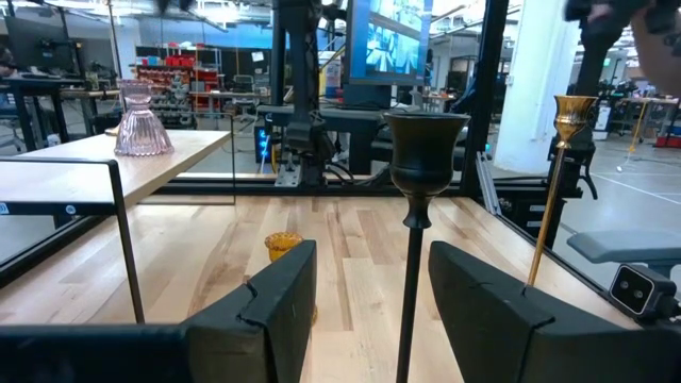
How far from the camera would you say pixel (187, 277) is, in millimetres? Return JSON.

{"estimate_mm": 460}

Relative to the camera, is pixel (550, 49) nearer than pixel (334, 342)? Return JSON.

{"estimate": false}

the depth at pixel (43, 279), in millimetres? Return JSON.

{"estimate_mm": 445}

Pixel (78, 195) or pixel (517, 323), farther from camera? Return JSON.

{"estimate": "pixel (78, 195)"}

